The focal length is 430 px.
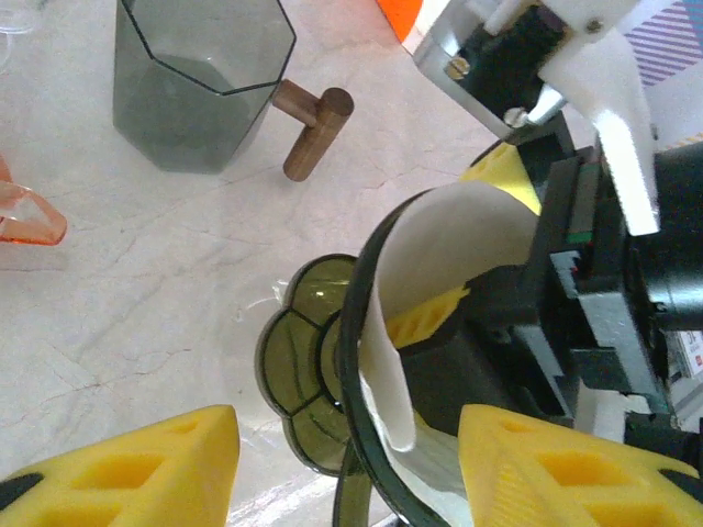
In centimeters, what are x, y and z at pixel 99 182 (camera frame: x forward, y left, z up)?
(25.7, 14.7, 4.9)

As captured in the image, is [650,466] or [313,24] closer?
[650,466]

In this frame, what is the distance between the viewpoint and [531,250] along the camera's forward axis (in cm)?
11.7

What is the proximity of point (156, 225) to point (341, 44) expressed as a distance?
22.4 centimetres

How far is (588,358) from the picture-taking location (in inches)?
4.52

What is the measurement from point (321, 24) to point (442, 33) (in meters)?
0.30

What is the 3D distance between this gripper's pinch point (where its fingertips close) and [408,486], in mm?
29

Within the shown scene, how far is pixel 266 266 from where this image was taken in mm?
296

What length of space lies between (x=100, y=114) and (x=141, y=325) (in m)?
0.13

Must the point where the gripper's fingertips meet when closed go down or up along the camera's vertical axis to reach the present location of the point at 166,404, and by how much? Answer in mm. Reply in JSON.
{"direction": "down", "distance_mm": 46}

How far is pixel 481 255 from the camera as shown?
0.502 feet

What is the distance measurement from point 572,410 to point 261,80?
0.20 m

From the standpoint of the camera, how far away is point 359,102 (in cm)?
36.5

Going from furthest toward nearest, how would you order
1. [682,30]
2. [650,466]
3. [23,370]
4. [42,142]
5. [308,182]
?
[682,30] > [308,182] > [42,142] > [23,370] > [650,466]

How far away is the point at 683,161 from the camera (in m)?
0.12

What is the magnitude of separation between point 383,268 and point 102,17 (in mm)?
280

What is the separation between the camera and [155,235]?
0.872 ft

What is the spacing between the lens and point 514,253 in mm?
152

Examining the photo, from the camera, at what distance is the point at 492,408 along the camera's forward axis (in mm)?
85

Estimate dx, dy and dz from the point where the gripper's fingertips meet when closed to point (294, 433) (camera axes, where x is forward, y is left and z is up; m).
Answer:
(0.073, 0.020, -0.030)

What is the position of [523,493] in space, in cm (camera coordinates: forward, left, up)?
(6.2, -2.6, -3.3)

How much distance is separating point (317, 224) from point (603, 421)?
227 millimetres

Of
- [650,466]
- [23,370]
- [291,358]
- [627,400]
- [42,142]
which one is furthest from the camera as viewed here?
[42,142]

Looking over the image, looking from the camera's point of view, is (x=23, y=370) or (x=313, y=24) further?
(x=313, y=24)

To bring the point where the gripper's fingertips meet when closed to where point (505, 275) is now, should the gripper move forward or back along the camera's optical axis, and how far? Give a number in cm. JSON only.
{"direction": "forward", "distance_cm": 2.3}

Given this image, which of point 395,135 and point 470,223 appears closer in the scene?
point 470,223

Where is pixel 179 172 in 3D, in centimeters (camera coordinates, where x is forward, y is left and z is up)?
(28.1, 10.8, 6.0)
